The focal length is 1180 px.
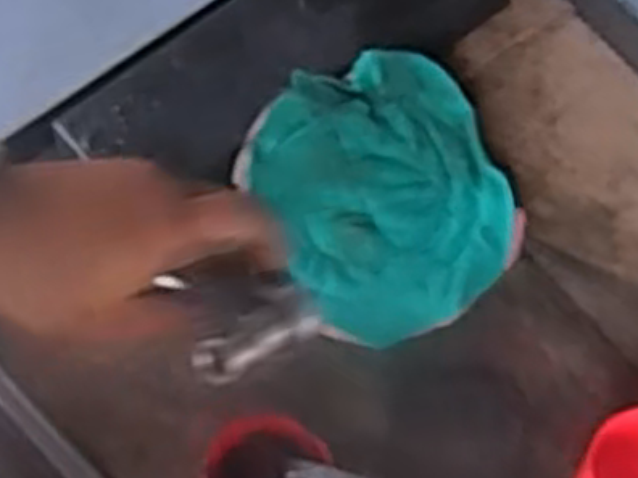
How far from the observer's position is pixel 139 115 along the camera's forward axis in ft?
2.21

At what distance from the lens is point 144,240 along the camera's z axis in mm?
492

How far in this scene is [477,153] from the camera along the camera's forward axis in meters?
0.71

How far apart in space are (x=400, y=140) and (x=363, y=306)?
0.318ft

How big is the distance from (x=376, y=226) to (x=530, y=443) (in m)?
0.15

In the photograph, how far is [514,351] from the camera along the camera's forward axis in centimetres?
66.5

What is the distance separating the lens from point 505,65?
742 mm

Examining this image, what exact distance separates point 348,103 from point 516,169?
0.381 feet

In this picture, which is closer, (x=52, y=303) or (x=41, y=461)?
(x=52, y=303)

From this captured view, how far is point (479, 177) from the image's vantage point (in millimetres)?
701

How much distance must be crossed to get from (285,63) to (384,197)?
3.69 inches

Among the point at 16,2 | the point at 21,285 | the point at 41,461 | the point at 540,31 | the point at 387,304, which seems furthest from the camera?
the point at 16,2

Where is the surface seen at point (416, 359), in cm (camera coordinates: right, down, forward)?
(5.4, 6.8, 66.6)

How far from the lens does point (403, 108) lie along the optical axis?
687mm

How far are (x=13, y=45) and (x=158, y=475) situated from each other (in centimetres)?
138.7

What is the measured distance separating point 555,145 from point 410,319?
147 millimetres

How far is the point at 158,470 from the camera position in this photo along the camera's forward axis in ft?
2.05

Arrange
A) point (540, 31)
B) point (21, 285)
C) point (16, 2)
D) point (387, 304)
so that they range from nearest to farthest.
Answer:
point (21, 285)
point (387, 304)
point (540, 31)
point (16, 2)

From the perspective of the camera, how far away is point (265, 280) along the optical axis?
20.49 inches

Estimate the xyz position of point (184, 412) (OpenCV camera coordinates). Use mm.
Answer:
(-74, 96, 641)

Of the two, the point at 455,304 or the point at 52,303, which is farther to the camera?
the point at 455,304

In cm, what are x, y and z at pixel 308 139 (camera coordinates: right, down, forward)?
(-0.6, -5.5, 66.0)

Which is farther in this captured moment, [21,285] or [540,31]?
[540,31]
